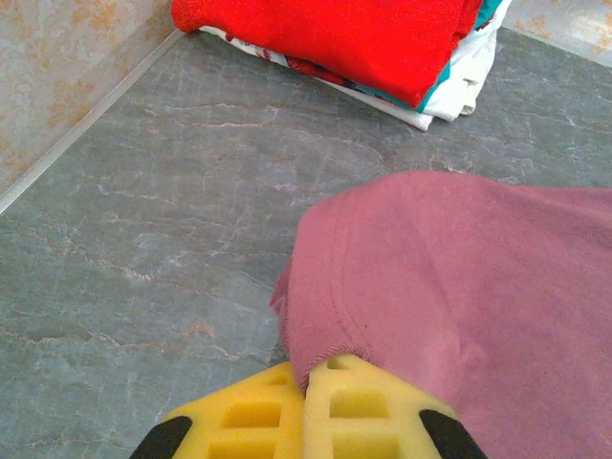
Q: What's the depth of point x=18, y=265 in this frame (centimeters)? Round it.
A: 26 centimeters or so.
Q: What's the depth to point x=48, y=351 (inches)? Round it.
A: Looks like 9 inches.
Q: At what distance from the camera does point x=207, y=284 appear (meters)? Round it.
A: About 0.26 meters.
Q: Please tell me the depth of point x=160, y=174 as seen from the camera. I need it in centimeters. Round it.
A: I'd say 30 centimeters.
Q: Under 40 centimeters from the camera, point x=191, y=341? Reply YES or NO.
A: YES
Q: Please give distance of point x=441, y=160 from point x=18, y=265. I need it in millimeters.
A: About 335 millimeters apart.
